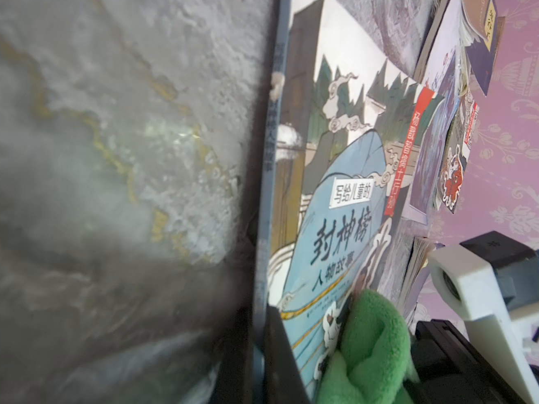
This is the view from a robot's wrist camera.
- How far are the pincers' tips from the book at x=351, y=112?
- The distance separating the book at x=351, y=112 from the fingertips is 89 millimetres.
- Along the gripper's axis, how far is the green cloth at x=370, y=364 ahead of the jaws?
- Counting only the direction the gripper points, the green cloth at x=370, y=364 is ahead of the jaw tips by 32 millimetres.
- From the wrist camera view, is the green cloth at x=370, y=364 on the gripper's left side?
- no
